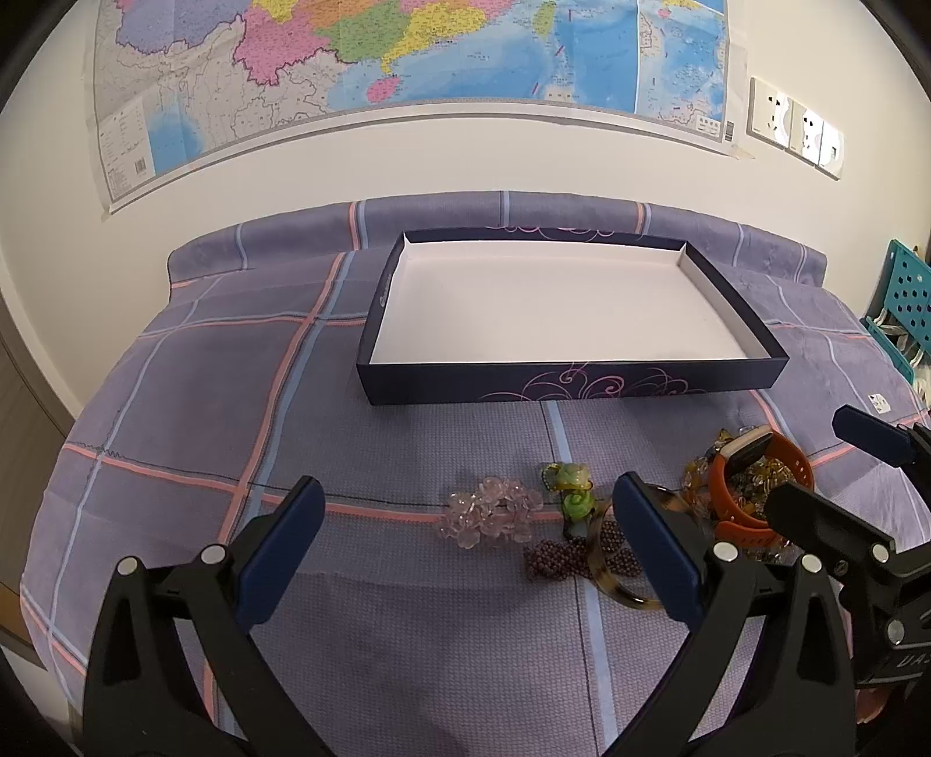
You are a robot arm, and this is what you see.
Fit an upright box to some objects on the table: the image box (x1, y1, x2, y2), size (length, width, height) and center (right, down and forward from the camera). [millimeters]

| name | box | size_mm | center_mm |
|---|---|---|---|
| dark blue box | [357, 228, 788, 405] | [304, 174, 26] | [96, -58, 252] |

